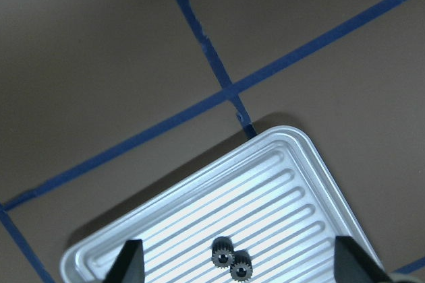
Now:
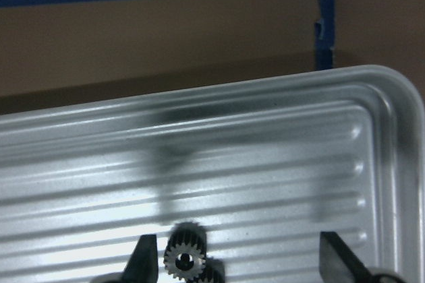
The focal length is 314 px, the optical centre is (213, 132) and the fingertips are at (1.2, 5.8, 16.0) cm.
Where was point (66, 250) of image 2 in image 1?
[162, 276]
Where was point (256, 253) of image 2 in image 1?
[260, 238]
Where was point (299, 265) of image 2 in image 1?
[287, 235]
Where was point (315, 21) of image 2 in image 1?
[236, 114]
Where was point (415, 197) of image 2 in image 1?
[326, 177]
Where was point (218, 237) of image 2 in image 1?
[236, 238]
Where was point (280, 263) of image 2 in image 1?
[276, 238]
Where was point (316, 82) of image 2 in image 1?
[250, 144]
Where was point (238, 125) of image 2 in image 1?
[220, 180]
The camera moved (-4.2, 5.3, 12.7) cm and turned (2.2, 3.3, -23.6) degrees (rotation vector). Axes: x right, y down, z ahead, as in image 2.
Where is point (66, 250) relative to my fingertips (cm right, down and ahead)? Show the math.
Match in image 1: (162, 276)
Lens distortion: small
With the camera's turn undone = (162, 276) rotated by (-2.2, -3.3, 23.6) degrees = (85, 255)
Shift in x = 85 - 66 = 19 px
Pixels from centre = 85 - 213 = -128 px
Depth = (focal length * move right - pixels from centre * move ahead) / shift = (314 * (-4.2) - (-128) * 12.7) / 19 = (-1318.8 - (-1625.6)) / 19 = 306.8 / 19 = 16.1 cm
Right of the camera = (x - centre x) * depth / focal length = (66 - 213) * 16.1 / 314 = -7.5 cm
Down from the camera = (y - centre y) * depth / focal length = (250 - 132) * 16.1 / 314 = 6.1 cm
Offset = (right, down, depth) - fingertips = (-7.5, 6.1, 16.1) - (1.2, 5.8, 16.0) = (-8.7, 0.3, 0.1) cm
Between the fingers? no
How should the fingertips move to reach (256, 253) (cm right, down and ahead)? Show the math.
Match in image 1: (260, 238)
Lens distortion: small
With the camera's turn undone = (260, 238) rotated by (-2.2, -3.3, 23.6) degrees = (193, 257)
Shift in x = 193 - 256 = -63 px
Pixels from centre = 193 - 213 = -20 px
Depth = (focal length * move right - pixels from centre * move ahead) / shift = (314 * (-4.2) - (-20) * 12.7) / (-63) = (-1318.8 - (-254)) / (-63) = -1064.8 / (-63) = 16.9 cm
Right of the camera = (x - centre x) * depth / focal length = (256 - 213) * 16.9 / 314 = 2.3 cm
Down from the camera = (y - centre y) * depth / focal length = (253 - 132) * 16.9 / 314 = 6.5 cm
Offset = (right, down, depth) - fingertips = (2.3, 6.5, 16.9) - (1.2, 5.8, 16.0) = (1.1, 0.7, 0.9) cm
Between the fingers? maybe
